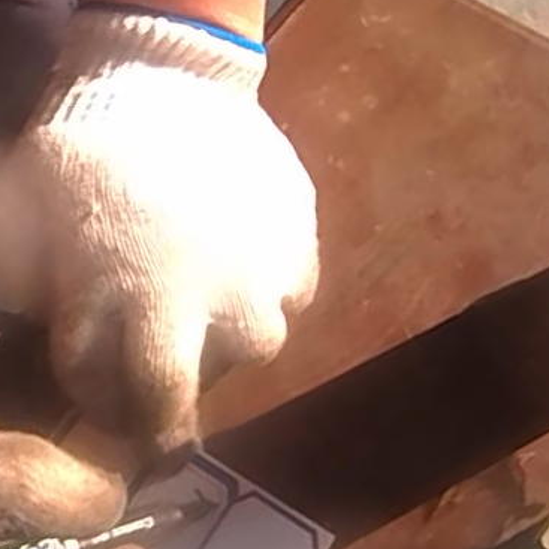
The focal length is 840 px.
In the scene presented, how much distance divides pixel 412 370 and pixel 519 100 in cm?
17.8

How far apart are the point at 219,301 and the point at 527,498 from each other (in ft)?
0.48

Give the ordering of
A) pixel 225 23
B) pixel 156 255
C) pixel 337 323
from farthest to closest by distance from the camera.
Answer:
pixel 337 323 > pixel 225 23 > pixel 156 255

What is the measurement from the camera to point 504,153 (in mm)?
383

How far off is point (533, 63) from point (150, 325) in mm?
234

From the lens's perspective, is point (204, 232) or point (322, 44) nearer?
point (204, 232)

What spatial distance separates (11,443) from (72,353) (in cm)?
4.0

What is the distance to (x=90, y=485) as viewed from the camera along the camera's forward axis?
282mm

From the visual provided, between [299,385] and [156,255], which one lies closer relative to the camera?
[156,255]

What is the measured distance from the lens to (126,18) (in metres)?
0.32

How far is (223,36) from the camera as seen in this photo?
32.7cm

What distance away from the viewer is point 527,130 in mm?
386

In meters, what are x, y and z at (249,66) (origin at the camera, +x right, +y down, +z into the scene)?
(-0.010, -0.084, 0.341)

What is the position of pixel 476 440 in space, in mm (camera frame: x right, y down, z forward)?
(117, 96, 472)

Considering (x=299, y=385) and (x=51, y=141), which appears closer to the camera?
(x=51, y=141)

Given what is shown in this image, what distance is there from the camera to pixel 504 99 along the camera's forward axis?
395mm

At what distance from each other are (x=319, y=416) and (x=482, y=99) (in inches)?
8.92

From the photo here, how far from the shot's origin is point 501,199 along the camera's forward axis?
375mm

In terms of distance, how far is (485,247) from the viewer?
367mm

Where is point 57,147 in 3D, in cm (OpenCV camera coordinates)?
(-7.6, -4.6, 31.2)

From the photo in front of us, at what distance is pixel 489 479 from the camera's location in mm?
330

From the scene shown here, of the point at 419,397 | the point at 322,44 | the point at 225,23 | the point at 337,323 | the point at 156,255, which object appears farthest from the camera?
the point at 419,397

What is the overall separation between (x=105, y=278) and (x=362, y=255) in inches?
4.84
